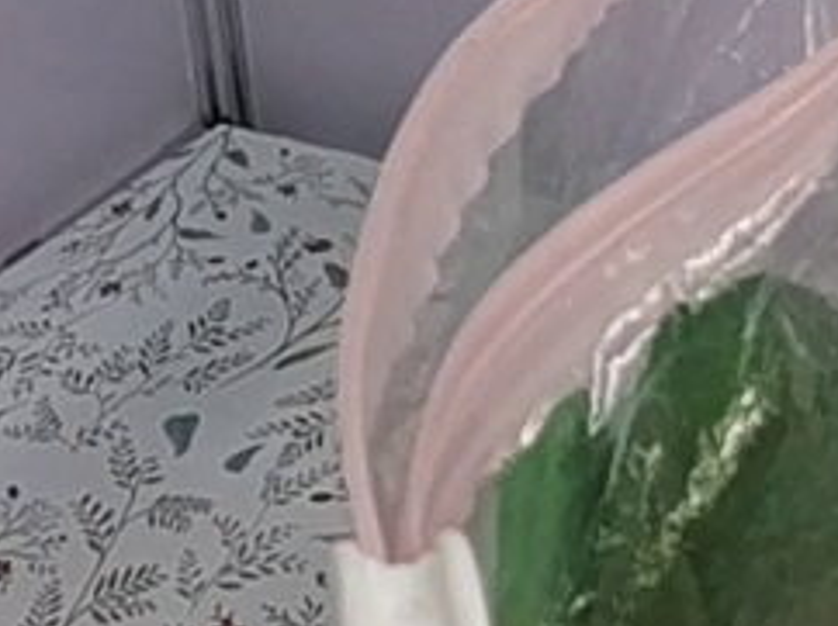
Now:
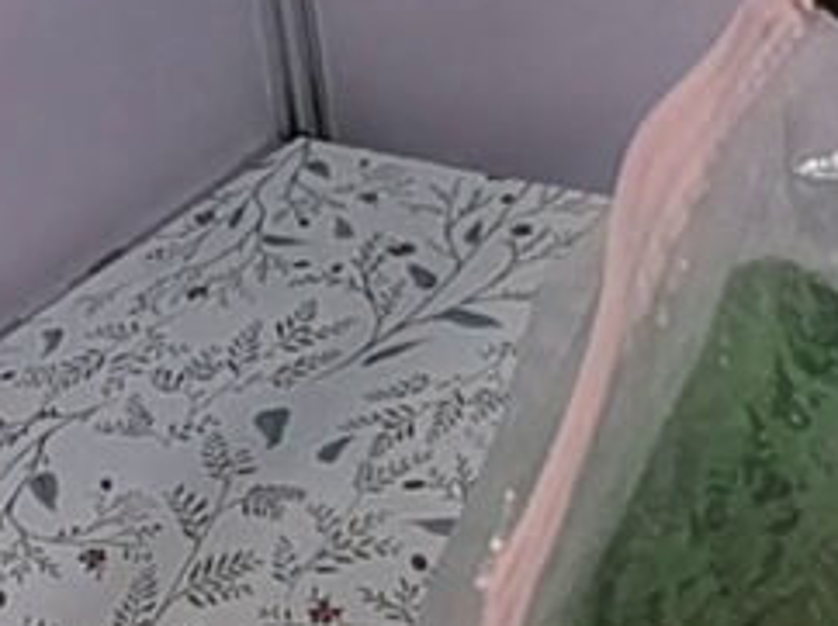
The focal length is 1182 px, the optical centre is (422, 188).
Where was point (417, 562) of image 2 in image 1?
[321, 579]
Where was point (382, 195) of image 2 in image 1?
[301, 187]
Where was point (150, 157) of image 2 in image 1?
[67, 146]
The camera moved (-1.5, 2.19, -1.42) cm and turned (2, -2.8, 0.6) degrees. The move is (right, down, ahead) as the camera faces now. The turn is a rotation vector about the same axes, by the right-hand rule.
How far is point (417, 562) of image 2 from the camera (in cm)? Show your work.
Same point in image 1: (321, 579)
Lens distortion: too large to triangulate
Depth by eye ~ 48.9 cm
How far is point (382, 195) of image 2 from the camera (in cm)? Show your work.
Same point in image 1: (301, 187)
Lens distortion: small
With the camera's turn undone = (301, 187) rotated by (-2, 2.8, -0.6) degrees = (359, 229)
Shift in y = 229 - 195 = 34 px
Pixels from centre = 229 - 188 = 41 px
Depth = (focal length * move down - pixels from centre * move ahead) / shift = (1182 * 2.19 - 41 * (-1.42)) / 34 = (2588.58 - (-58.22)) / 34 = 2646.8 / 34 = 77.8 cm
